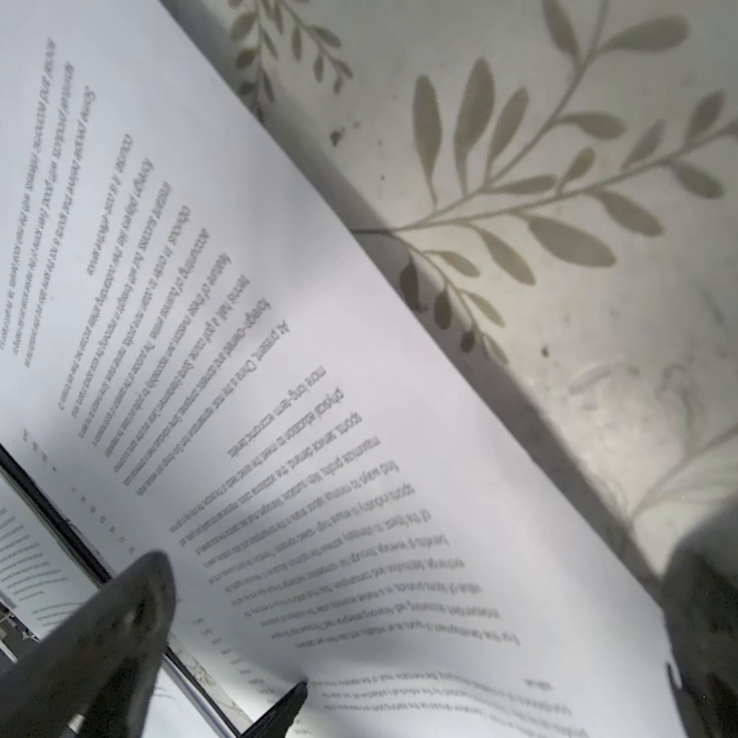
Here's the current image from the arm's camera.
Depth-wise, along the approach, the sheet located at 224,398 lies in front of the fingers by 5 cm.
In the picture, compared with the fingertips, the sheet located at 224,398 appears higher.
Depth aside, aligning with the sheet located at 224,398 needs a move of 5 cm left and 0 cm up.
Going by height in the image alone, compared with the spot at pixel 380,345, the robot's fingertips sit lower.
